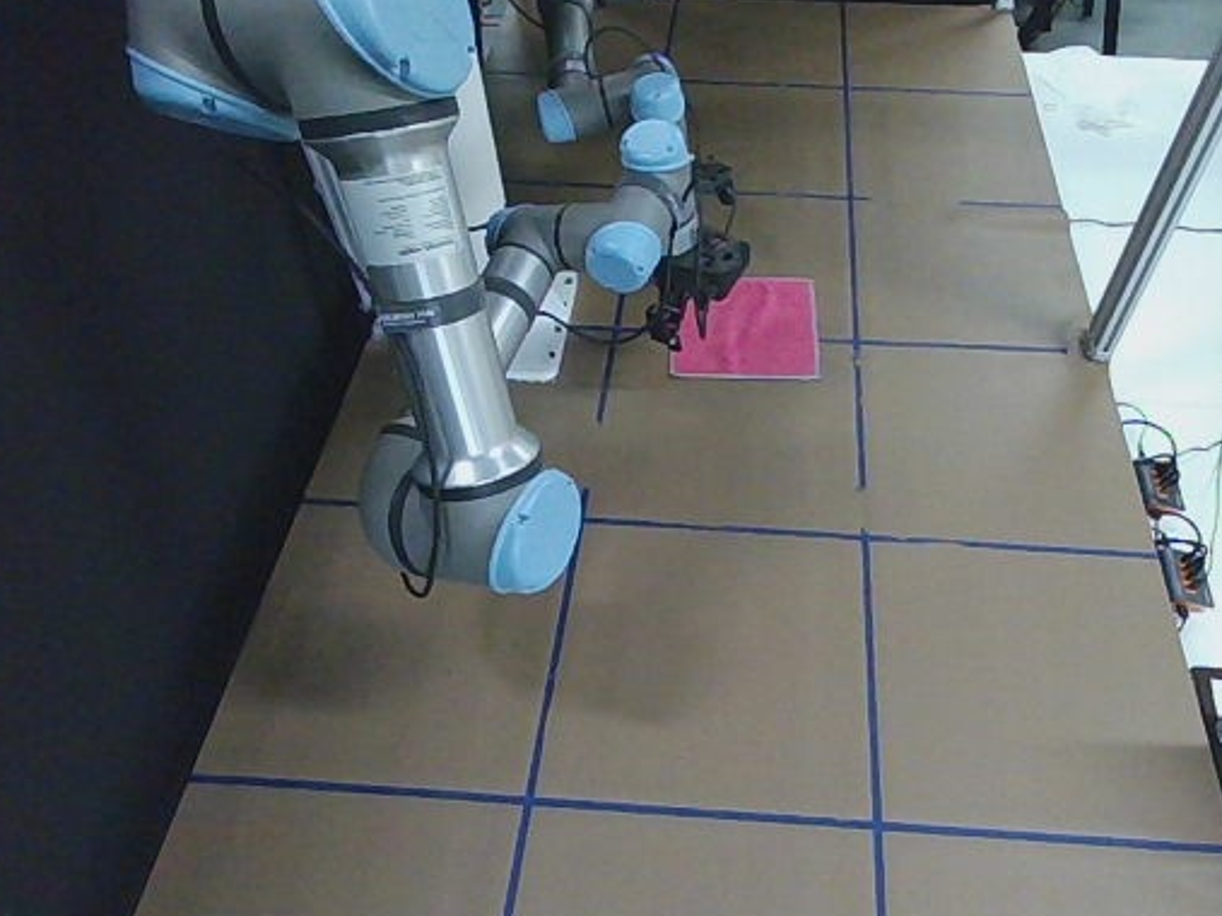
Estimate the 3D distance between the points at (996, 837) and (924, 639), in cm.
25.8
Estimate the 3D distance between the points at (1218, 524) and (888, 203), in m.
0.83
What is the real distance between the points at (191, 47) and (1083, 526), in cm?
114.0
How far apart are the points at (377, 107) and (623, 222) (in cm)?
40.1
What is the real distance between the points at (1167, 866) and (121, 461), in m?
1.24
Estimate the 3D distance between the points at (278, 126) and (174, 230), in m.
0.48
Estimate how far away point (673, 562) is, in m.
1.22
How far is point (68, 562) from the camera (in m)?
0.93
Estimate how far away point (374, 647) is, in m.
1.14
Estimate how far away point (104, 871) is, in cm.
104.7
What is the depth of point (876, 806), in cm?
102.1
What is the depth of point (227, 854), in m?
0.99
